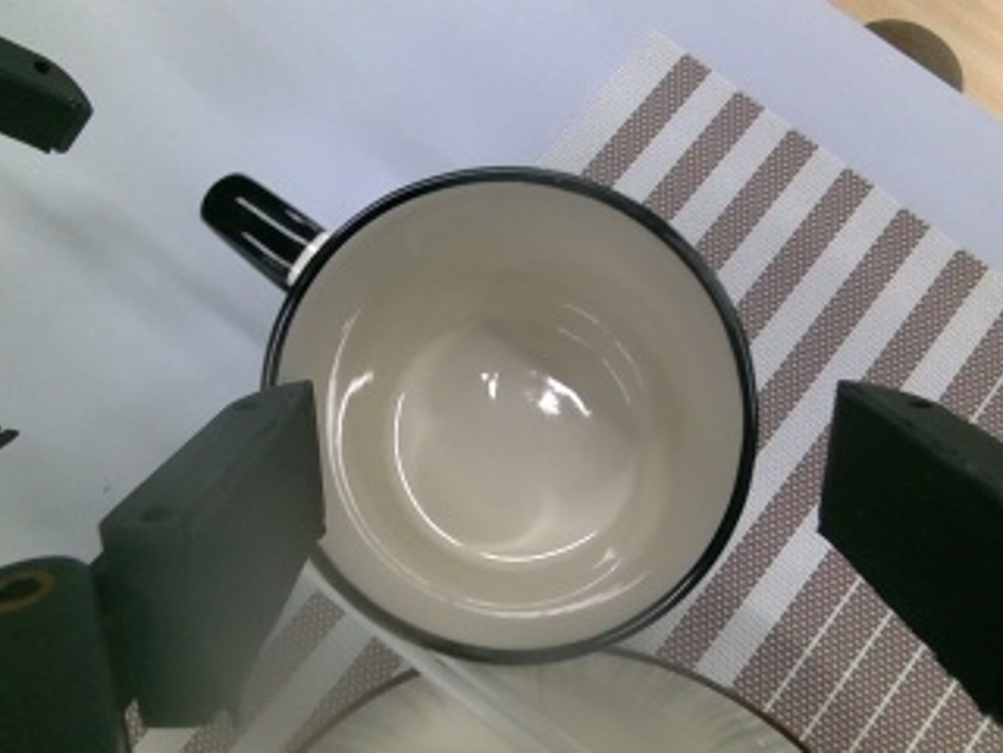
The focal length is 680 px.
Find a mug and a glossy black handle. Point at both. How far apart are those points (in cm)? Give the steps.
Mug: pixel (553, 462), depth ~ 21.1 cm
Glossy black handle: pixel (267, 230), depth ~ 14.3 cm
Difference across the image ~ 8.6 cm
Depth difference = 21.1 - 14.3 = 6.8 cm
Distance = sqrt(difference across the image**2 + depth difference**2) = sqrt(8.6**2 + 6.8**2) = 11.0 cm
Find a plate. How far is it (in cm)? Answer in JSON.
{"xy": [631, 707], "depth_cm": 18.0}
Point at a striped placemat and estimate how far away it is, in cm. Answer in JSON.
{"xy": [872, 305], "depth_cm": 22.1}
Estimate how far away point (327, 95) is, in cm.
23.8
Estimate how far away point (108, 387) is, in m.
0.22
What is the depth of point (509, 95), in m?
0.24
